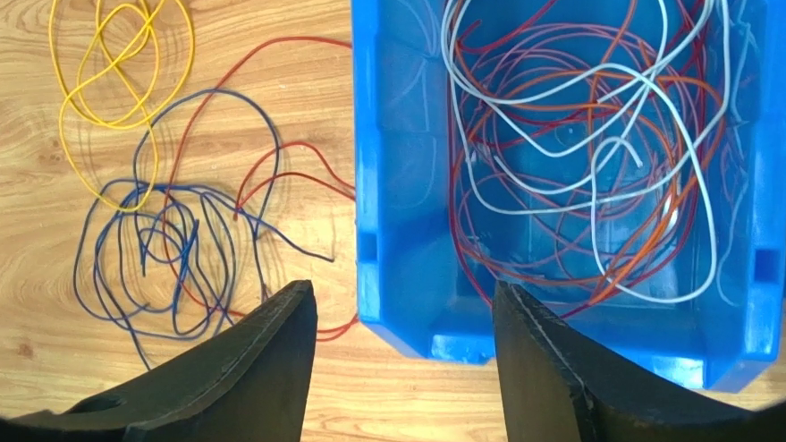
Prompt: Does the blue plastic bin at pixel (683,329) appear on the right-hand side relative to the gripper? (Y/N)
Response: Y.

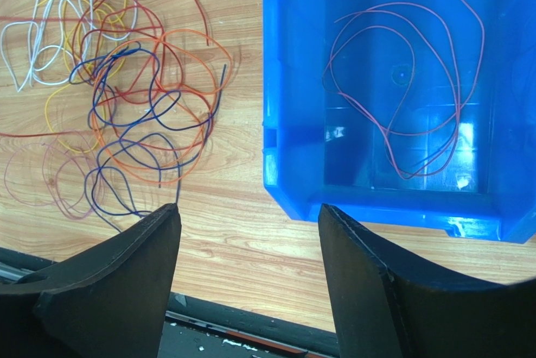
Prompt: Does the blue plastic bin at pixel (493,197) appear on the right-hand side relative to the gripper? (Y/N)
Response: Y.

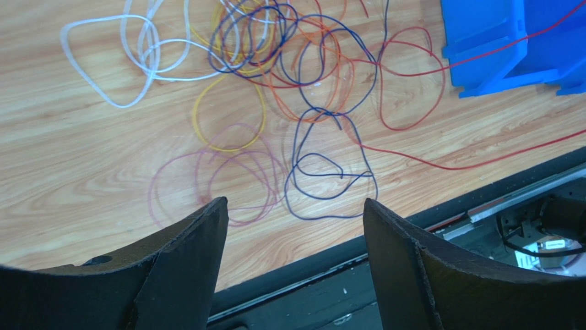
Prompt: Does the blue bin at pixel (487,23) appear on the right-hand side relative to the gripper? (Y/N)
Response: Y.

